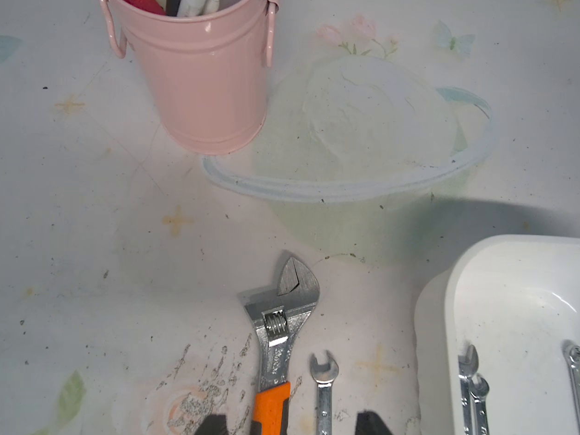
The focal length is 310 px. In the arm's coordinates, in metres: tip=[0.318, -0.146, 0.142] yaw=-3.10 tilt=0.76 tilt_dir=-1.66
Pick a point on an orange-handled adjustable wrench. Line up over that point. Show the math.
Orange-handled adjustable wrench: at (274, 366)
Where the gripper would land: (269, 374)
Offset right in the image ≈ 0.004 m
Offset up in the image ≈ 0.005 m
Image right, in the arm's axes = (cos(yaw), sin(yaw)) = (cos(-3.10), sin(-3.10)) = (-0.999, -0.042)
Image up, in the arm's axes = (-sin(yaw), cos(yaw)) = (0.042, -0.999)
Move = offset right × image right + offset up × image up = 0.004 × (-0.999, -0.042) + 0.005 × (0.042, -0.999) = (-0.004, -0.005) m
Target = tip + move = (0.318, -0.146) + (-0.004, -0.005) = (0.314, -0.151) m
Length of the move = √((-0.004)² + (-0.005)²) = 0.006 m
Lined up before the move (within 0.02 m)? 0.006 < 0.02, so yes
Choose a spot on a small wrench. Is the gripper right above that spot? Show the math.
Small wrench: at (323, 405)
Where the gripper would land: (269, 374)
Offset right in the image ≈ 0.038 m
Offset up in the image ≈ -0.020 m
Image right, in the arm's axes = (cos(yaw), sin(yaw)) = (cos(-3.10), sin(-3.10)) = (-0.999, -0.042)
Image up, in the arm's axes = (-sin(yaw), cos(yaw)) = (0.042, -0.999)
Move = offset right × image right + offset up × image up = 0.038 × (-0.999, -0.042) + (-0.020) × (0.042, -0.999) = (-0.039, 0.018) m
Target = tip + move = (0.318, -0.146) + (-0.039, 0.018) = (0.279, -0.128) m
Length of the move = √((-0.039)² + 0.018²) = 0.043 m
Lined up (within 0.02 m)? 0.043 ≥ 0.02, so no
